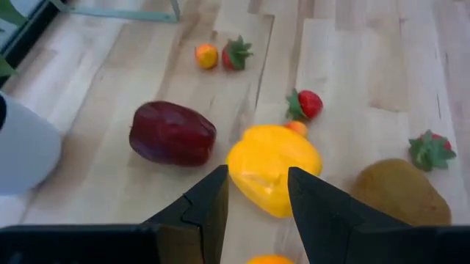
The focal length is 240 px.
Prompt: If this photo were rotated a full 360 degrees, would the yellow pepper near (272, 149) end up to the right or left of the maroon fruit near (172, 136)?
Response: Right.

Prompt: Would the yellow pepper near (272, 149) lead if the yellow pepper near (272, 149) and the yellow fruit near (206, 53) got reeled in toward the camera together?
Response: Yes.

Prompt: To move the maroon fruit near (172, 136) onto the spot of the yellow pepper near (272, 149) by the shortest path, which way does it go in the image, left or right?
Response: Right.

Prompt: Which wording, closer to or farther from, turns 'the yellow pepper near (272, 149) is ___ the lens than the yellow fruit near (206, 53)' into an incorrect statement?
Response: Farther from.

